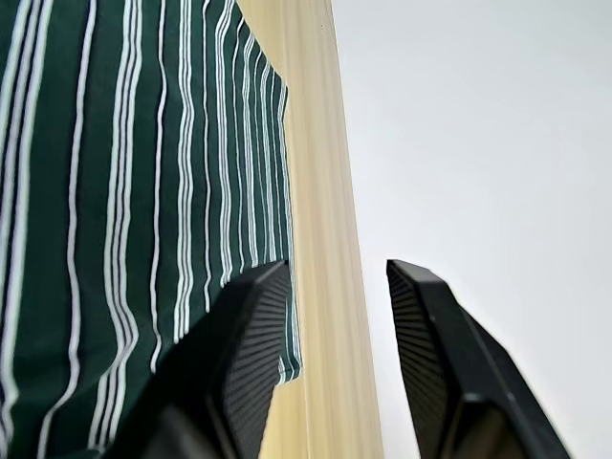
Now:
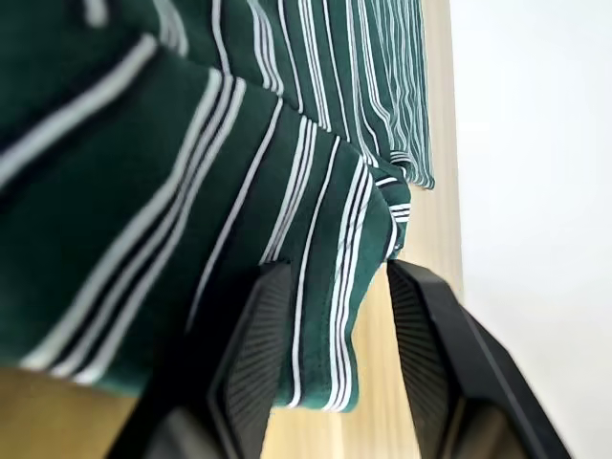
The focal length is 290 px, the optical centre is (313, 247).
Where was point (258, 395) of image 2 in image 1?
on the gripper
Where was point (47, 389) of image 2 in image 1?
out of view
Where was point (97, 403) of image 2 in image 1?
out of view
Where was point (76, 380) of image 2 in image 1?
out of view
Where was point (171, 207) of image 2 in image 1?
moved
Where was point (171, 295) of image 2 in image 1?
moved
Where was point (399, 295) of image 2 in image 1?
on the gripper
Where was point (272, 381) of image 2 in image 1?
on the gripper
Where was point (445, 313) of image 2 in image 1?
on the gripper
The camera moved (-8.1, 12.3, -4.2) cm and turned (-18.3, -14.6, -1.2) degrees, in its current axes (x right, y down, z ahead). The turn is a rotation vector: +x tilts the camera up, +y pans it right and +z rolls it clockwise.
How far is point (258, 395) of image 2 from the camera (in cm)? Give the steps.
Same point in image 1: it moves with the camera, so can't triangulate
Depth by eye ≈ 7.1 cm
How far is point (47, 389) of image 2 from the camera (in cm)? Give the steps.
Same point in image 1: out of view, so can't triangulate
Depth by eye ≈ 6.4 cm
